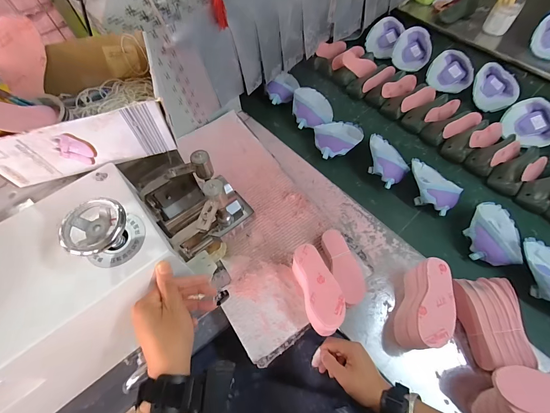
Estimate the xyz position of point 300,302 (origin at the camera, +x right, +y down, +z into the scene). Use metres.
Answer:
(0.050, 0.189, 0.546)

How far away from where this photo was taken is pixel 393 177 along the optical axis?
672mm

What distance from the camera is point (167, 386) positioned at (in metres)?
0.29

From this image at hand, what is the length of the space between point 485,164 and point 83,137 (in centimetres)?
85.2

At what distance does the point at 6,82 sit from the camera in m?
0.40

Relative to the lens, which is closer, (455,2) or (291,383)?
(291,383)

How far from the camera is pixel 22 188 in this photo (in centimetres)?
38.9

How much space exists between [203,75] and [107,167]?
1.267 feet

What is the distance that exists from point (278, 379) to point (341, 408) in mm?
148

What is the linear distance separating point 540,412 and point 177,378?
20.20 inches

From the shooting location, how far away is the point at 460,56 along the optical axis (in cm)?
84.4

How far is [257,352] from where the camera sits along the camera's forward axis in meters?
0.50

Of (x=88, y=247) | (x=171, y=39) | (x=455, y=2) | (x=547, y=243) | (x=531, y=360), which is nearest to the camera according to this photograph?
(x=88, y=247)

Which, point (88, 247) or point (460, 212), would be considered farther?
point (460, 212)

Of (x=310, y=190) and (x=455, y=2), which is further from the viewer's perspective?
(x=455, y=2)

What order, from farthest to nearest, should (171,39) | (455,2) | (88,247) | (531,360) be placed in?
(455,2)
(171,39)
(531,360)
(88,247)

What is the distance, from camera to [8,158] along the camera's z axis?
340mm

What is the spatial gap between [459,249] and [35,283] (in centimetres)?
75.4

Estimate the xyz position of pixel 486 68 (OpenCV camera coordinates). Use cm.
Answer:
(61.7, -40.4, 81.0)

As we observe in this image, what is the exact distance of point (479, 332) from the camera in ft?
1.60

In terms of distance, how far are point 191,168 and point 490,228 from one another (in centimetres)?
62.5

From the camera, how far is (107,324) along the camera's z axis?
1.511 ft

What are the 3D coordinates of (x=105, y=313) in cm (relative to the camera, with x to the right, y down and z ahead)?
(-28.1, 17.7, 46.0)
